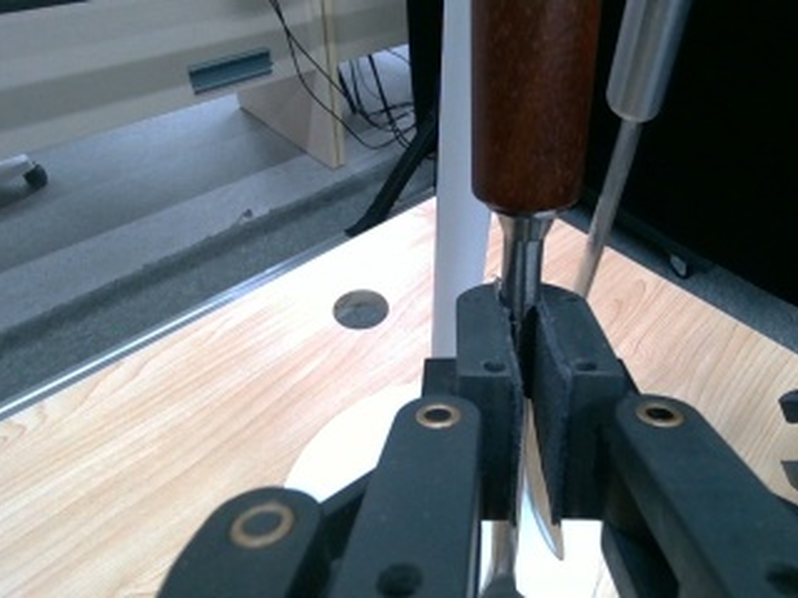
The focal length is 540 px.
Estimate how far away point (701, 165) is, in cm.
112.3
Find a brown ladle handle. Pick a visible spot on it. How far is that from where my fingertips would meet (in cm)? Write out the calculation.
Where the fingertips would meet: at (508, 335), depth ≈ 11.4 cm
Brown ladle handle: at (534, 100), depth ≈ 8.4 cm
Forward = object depth - fingertip depth = 8.4 - 11.4 = -3.0 cm
Right of the fingertips ≈ 0.2 cm
Down from the fingertips ≈ -3.8 cm
Total distance = √(forward² + right² + down²) = √((-3.0)² + 0.2² + (-3.8)²) = 4.8 cm
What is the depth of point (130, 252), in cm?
136.0
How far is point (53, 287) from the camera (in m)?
1.265
